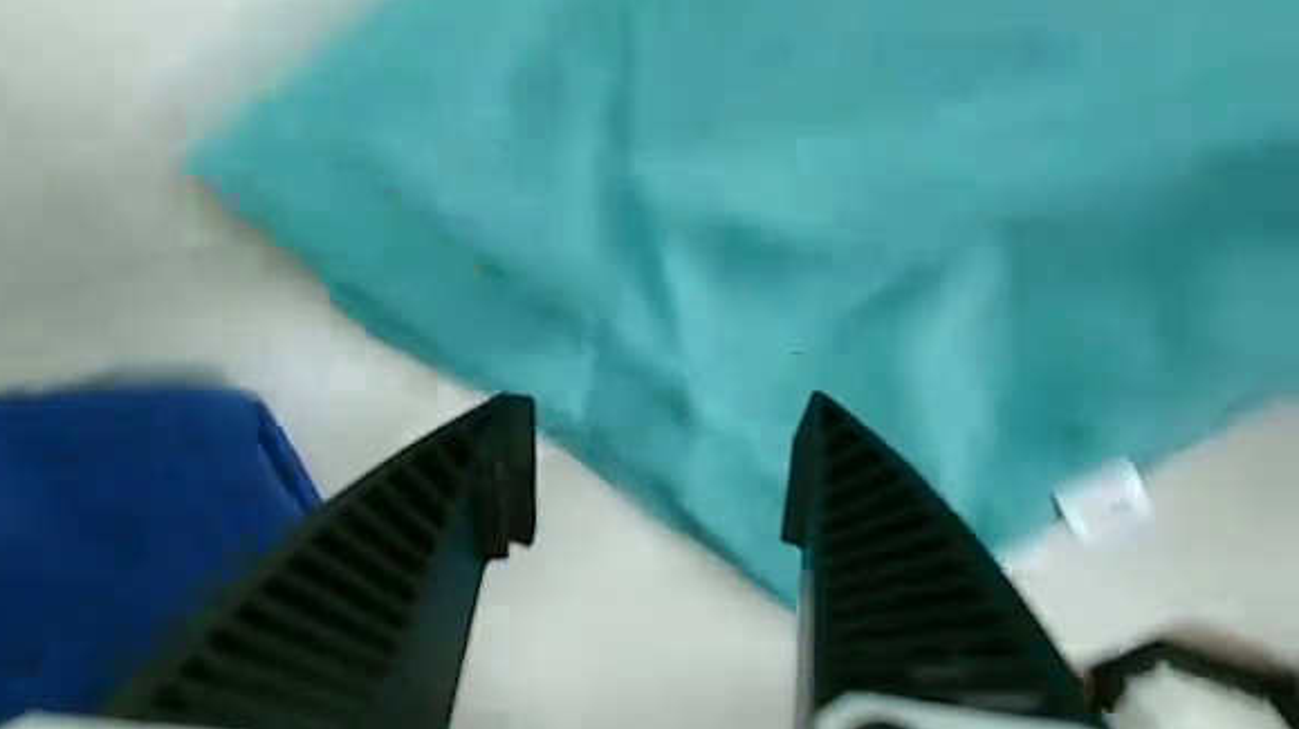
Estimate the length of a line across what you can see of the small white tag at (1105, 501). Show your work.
Real size ≈ 1.7 cm
Edges: (1063, 523), (1143, 483)
Size in the image = sqrt((1143 - 1063)^2 + (523 - 483)^2) = 89 px
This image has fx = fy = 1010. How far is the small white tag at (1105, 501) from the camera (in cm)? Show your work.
Distance = focal length * real size / size in the image = 1010 * 1.7 / 89 = 19.3 cm
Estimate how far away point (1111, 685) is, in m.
0.247
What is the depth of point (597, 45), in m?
0.126
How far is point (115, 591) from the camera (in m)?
0.158
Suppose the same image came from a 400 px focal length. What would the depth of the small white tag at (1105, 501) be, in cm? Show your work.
Distance = focal length * real size / size in the image = 400 * 1.7 / 89 = 7.6 cm
